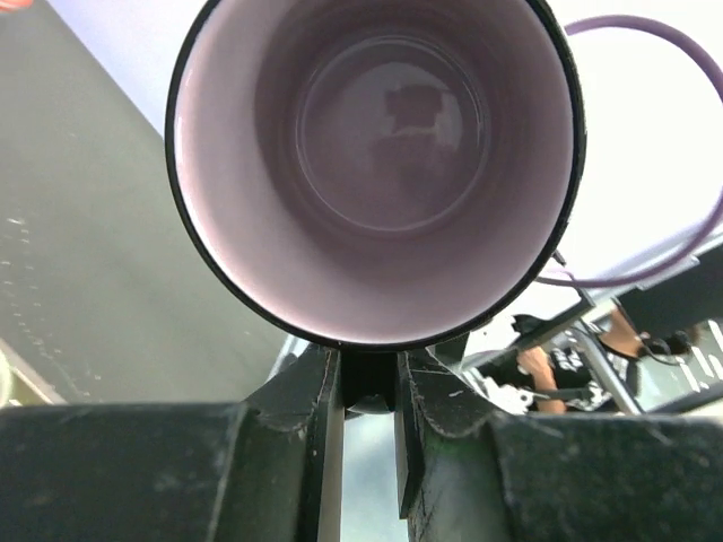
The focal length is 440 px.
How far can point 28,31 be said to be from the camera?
565mm

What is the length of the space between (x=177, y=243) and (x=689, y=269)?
0.908m

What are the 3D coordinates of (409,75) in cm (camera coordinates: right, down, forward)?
(1.3, -6.1, 13.6)

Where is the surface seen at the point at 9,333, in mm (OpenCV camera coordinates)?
(-286, 49, 349)

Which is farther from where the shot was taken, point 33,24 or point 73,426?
point 33,24

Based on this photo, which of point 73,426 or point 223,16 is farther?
point 223,16

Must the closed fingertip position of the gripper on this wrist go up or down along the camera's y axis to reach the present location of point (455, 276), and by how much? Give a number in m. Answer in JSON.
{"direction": "up", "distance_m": 0.018}

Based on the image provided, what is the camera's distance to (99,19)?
2.242 feet

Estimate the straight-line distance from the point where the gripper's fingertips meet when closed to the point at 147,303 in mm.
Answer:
420

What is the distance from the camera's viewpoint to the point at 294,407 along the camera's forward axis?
76 millimetres

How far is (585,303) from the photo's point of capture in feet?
1.772

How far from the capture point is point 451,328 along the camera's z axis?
0.101m

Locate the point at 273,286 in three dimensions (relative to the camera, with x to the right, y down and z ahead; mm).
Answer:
(-23, 4, 108)

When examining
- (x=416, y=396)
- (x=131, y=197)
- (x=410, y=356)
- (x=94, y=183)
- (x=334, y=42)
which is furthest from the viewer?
(x=131, y=197)

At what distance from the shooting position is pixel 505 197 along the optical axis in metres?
0.117

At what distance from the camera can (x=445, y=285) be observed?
11.5cm

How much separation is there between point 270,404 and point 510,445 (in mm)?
54

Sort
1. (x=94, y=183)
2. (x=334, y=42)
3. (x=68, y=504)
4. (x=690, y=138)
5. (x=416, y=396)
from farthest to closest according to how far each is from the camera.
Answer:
(x=690, y=138) → (x=94, y=183) → (x=334, y=42) → (x=416, y=396) → (x=68, y=504)

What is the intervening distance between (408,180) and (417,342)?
6.4 centimetres

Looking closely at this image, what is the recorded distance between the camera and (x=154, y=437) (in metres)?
0.033

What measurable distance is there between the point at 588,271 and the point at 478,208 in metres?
0.767

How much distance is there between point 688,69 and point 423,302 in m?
0.760

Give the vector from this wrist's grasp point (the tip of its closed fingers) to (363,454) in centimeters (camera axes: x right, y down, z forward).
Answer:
(-0.7, 26.6, 53.8)

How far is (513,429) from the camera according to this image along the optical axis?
33mm

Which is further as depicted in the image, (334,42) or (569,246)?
(569,246)

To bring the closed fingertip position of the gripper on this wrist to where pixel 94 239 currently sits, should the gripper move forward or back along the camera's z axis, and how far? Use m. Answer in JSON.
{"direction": "forward", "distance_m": 0.324}

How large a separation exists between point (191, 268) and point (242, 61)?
1.719 ft
